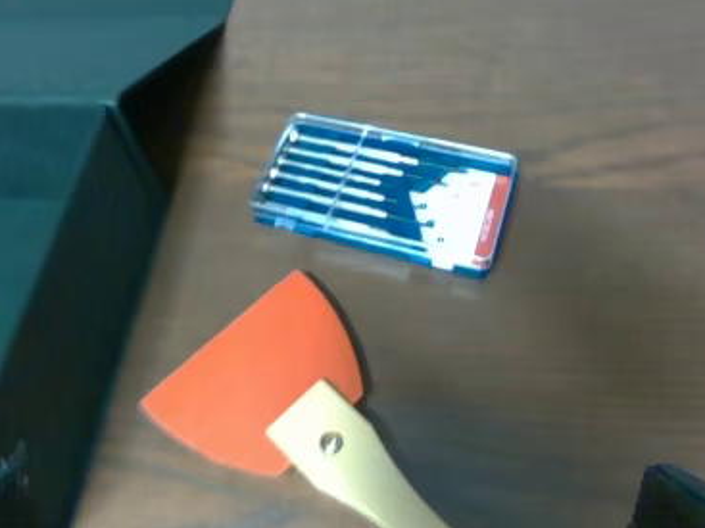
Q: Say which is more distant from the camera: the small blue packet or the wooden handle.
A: small blue packet
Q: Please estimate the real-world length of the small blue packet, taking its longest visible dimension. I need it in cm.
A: 12.9
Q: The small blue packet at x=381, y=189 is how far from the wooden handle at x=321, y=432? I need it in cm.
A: 13.7
